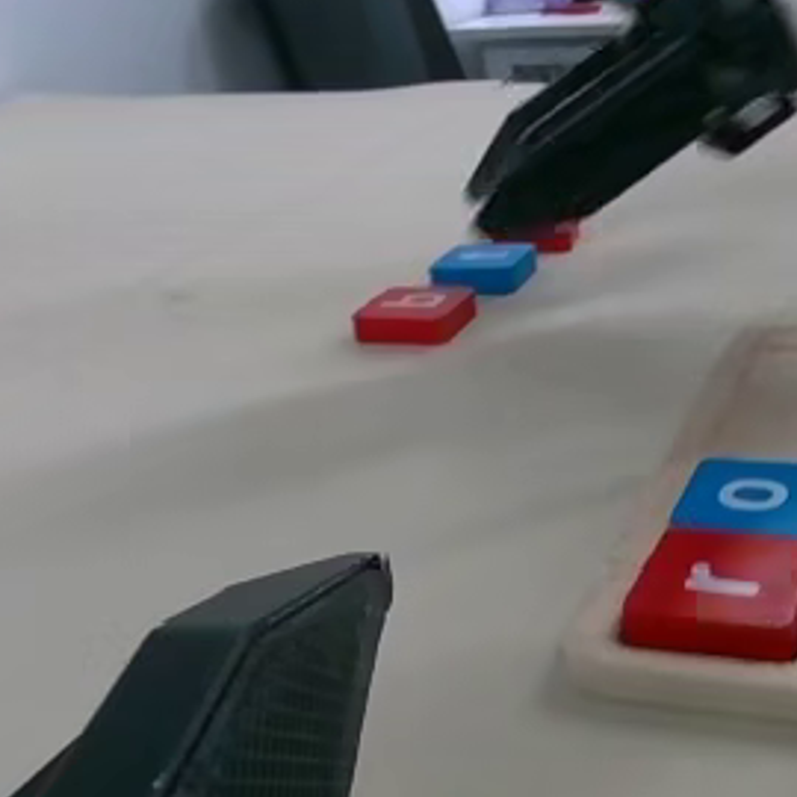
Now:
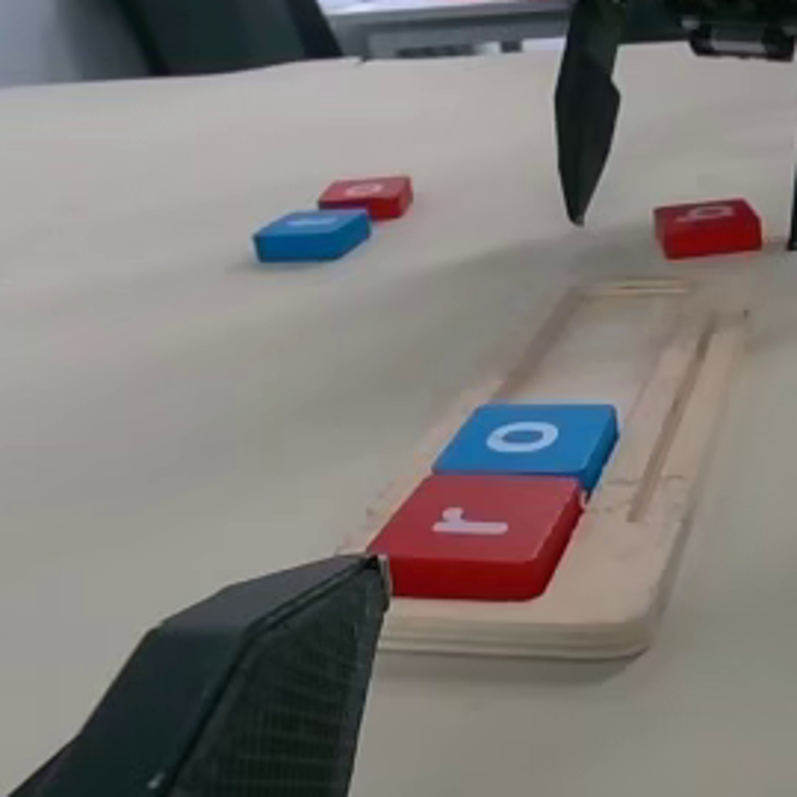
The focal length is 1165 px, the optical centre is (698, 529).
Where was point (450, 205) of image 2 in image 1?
[610, 240]
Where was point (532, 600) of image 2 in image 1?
[789, 665]
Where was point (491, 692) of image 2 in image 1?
[750, 755]
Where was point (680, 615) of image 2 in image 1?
out of view
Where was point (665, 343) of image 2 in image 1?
out of view
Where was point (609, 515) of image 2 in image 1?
out of view
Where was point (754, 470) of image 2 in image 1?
out of view
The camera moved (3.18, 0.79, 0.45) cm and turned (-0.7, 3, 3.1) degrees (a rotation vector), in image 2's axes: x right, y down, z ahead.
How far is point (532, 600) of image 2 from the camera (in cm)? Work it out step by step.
In image 1: (789, 665)
Lens distortion: small
Corrected for the turn = (789, 665) rotated by (0.7, -3, -3.1) degrees = (735, 647)
Shift in x = 735 - 532 = 203 px
Pixels from centre = 735 - 698 = 37 px
Depth = (focal length * move right - pixels from centre * move ahead) / shift = (1165 * 3.18 - 37 * 0.45) / 203 = (3704.7 - 16.65) / 203 = 3688.05 / 203 = 18.2 cm
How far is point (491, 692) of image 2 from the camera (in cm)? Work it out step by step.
In image 1: (750, 755)
Lens distortion: small
Corrected for the turn = (750, 755) rotated by (0.7, -3, -3.1) degrees = (701, 739)
Shift in x = 701 - 491 = 210 px
Pixels from centre = 701 - 698 = 3 px
Depth = (focal length * move right - pixels from centre * move ahead) / shift = (1165 * 3.18 - 3 * 0.45) / 210 = (3704.7 - 1.35) / 210 = 3703.35 / 210 = 17.6 cm
